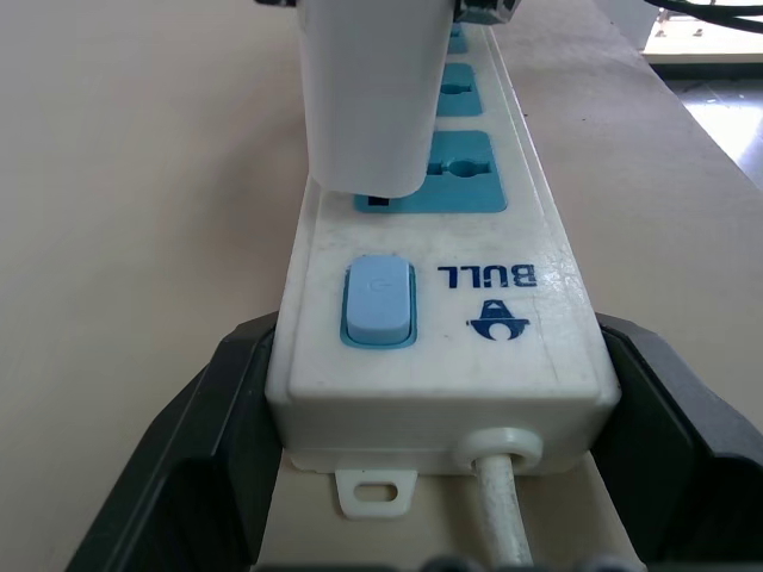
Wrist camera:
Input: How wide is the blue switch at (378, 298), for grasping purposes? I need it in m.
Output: Around 0.012 m
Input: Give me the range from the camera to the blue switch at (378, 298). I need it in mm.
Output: Around 82 mm
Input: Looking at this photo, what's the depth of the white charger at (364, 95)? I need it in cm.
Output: Around 7.6 cm
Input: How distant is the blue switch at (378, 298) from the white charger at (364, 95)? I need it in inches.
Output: Around 1.3 in
